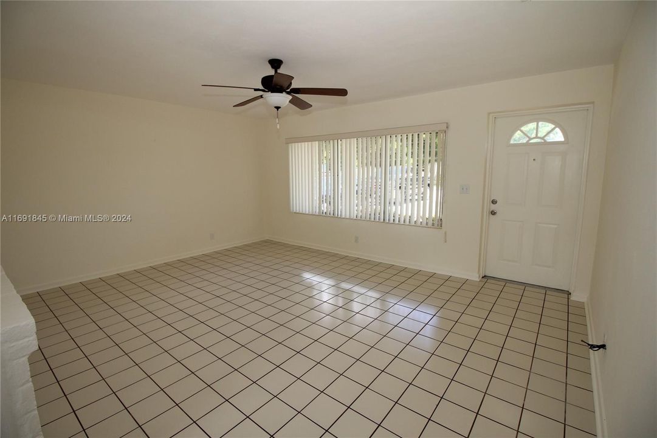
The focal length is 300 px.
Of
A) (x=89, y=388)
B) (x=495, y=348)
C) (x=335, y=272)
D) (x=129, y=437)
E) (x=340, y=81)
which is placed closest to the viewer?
(x=129, y=437)

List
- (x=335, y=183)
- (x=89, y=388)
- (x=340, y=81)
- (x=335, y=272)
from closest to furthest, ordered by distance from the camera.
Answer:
(x=89, y=388) → (x=340, y=81) → (x=335, y=272) → (x=335, y=183)

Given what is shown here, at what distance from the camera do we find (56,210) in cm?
385

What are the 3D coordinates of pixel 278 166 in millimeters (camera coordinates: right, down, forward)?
(-1028, -1072, 6113)

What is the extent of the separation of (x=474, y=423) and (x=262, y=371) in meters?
1.43

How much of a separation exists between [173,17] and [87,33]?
32.7 inches

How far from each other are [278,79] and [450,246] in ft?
10.1

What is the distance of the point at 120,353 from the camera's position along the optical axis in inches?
97.1

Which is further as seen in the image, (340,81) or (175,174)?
(175,174)

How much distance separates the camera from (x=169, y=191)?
4.91m

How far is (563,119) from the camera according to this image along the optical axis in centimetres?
337

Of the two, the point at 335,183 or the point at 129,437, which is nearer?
the point at 129,437

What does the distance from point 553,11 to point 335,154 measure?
11.5 ft

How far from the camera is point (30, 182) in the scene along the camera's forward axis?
3637 millimetres

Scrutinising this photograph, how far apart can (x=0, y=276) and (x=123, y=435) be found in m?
1.25

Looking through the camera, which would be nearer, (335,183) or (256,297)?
(256,297)

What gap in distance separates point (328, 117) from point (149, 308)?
12.6ft

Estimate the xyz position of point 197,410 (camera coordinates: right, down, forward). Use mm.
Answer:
(-824, 1204, 1883)

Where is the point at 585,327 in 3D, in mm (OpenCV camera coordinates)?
(2390, 1008, 2787)

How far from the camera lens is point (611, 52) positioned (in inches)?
106

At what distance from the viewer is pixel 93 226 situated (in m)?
4.15

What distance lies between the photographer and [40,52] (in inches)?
106

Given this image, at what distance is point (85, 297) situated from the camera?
3.56 m
